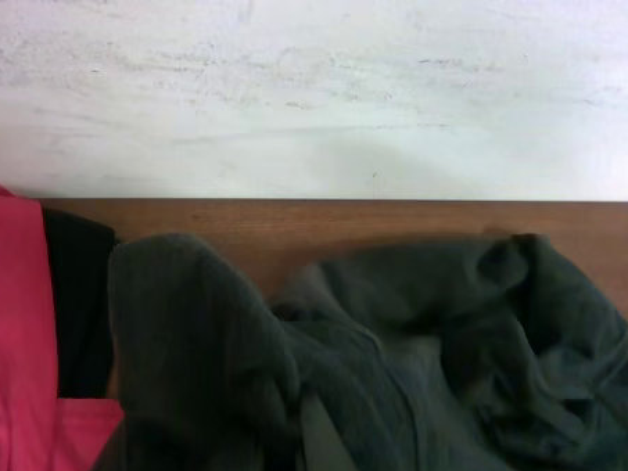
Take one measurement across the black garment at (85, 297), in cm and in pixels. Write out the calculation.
True size: about 12.7 cm
Endpoints: (78, 216), (94, 397)
Size in the image = sqrt((94 - 78)^2 + (397 - 216)^2) = 182 px
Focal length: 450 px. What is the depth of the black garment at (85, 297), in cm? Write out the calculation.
Depth = focal length * true size / size in the image = 450 * 12.7 / 182 = 31.4 cm
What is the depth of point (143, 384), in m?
0.107
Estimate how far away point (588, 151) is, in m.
0.348
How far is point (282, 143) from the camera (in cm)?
30.5
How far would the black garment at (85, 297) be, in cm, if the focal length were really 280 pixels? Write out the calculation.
Depth = focal length * true size / size in the image = 280 * 12.7 / 182 = 19.5 cm
